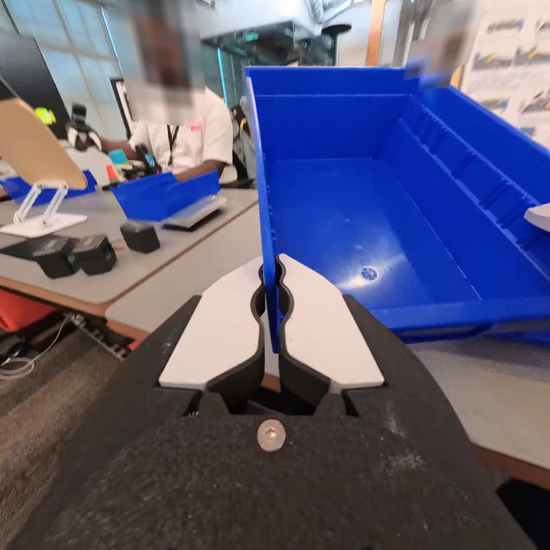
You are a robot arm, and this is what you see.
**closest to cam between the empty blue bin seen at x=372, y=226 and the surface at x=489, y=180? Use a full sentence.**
Of the empty blue bin seen at x=372, y=226 and the surface at x=489, y=180, nearest the camera position is the surface at x=489, y=180.

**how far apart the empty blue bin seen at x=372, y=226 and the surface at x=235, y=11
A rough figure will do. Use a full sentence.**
The real-world distance between the empty blue bin seen at x=372, y=226 and the surface at x=235, y=11 is approximately 244 inches.

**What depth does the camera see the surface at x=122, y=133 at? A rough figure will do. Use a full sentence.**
The z-distance from the camera to the surface at x=122, y=133 is 171 inches.

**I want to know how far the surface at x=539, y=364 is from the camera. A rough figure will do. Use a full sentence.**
The depth at the surface at x=539, y=364 is 10 inches.

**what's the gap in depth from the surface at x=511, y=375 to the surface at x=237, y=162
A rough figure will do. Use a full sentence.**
The front-to-back separation from the surface at x=511, y=375 back to the surface at x=237, y=162 is 45 inches.

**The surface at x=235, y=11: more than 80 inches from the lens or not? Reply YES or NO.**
YES

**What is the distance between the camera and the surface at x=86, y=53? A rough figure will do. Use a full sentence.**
The estimated depth of the surface at x=86, y=53 from the camera is 152 inches.

